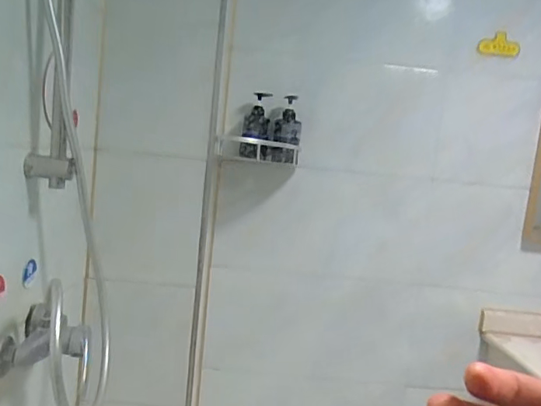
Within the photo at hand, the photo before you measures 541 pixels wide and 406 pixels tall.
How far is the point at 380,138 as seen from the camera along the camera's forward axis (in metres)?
1.364

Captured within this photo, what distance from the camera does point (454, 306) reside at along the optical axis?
1464 mm

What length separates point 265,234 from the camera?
1.386 m

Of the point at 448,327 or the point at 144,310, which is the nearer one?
the point at 144,310

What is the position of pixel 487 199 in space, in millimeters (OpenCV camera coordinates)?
(625, -10, 1416)

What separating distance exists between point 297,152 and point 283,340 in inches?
21.62

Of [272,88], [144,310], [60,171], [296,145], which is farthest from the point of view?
[272,88]

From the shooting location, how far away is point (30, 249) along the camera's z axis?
87.1 cm

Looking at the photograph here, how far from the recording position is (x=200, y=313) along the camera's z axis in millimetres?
1317

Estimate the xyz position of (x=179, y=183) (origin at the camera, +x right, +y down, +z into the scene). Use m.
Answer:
(-0.265, -0.055, 1.430)

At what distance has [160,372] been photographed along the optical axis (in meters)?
1.241

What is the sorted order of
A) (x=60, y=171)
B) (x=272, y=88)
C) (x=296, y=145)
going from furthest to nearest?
(x=272, y=88) > (x=296, y=145) > (x=60, y=171)

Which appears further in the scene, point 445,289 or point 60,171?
point 445,289

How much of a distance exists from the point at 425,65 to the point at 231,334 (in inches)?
36.61

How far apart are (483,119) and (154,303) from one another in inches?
40.55

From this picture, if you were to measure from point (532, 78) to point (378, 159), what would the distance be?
499 mm

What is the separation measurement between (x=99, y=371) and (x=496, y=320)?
112.6cm

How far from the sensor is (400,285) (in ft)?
4.771

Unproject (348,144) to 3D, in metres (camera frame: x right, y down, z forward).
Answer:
(0.221, -0.166, 1.390)

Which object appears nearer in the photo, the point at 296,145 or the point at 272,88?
the point at 296,145

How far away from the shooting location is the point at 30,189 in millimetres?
812

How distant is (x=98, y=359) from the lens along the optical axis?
0.872m

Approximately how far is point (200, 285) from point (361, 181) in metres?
0.533
